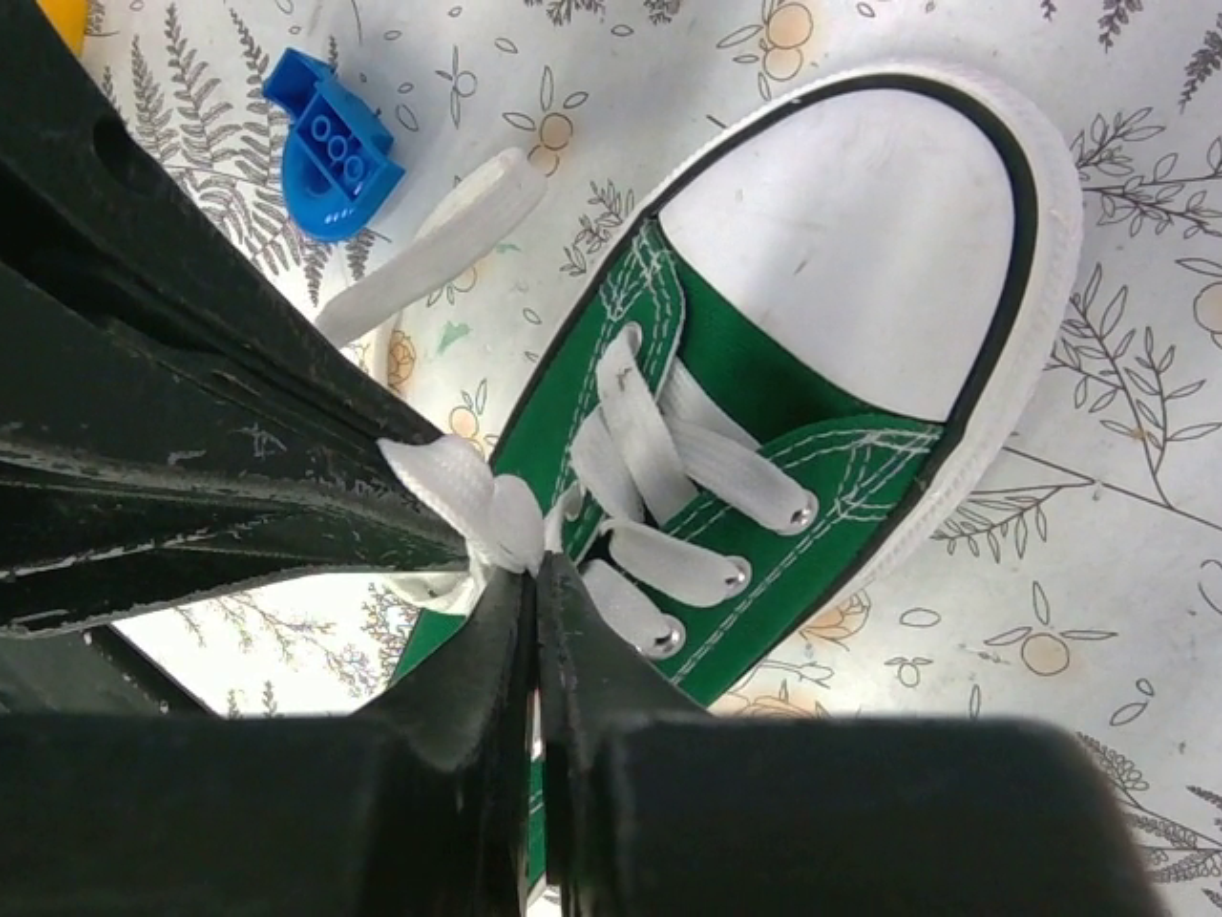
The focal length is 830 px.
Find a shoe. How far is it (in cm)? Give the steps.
Location: (757, 430)
Opposite edges: (638, 210), (935, 528)
Apparent size = √((935 − 638)² + (528 − 210)²) = 435 px
Physical size ≈ 8.8 cm
Distance from the camera = focal length × physical size / apparent size = 830 × 8.8 / 435 = 16.8 cm
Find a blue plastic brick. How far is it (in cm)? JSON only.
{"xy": [340, 172], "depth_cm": 22.7}
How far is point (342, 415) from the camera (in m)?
0.116
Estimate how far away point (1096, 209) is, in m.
0.164
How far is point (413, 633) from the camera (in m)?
0.246
